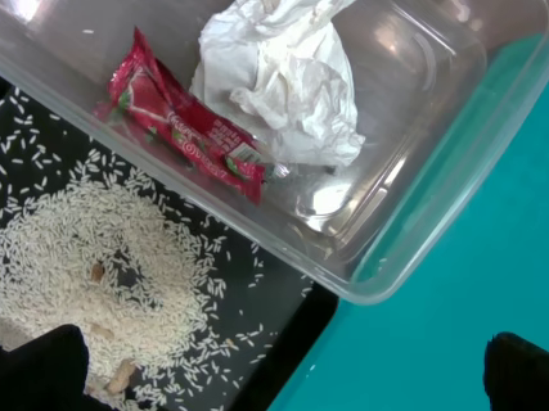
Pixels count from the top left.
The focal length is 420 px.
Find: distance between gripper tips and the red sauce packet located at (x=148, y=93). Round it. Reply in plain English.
The gap is 0.20 meters.
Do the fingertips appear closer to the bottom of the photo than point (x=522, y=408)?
No.
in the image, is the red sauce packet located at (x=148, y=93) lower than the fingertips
No.
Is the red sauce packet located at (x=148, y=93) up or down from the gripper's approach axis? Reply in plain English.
Move the gripper up.
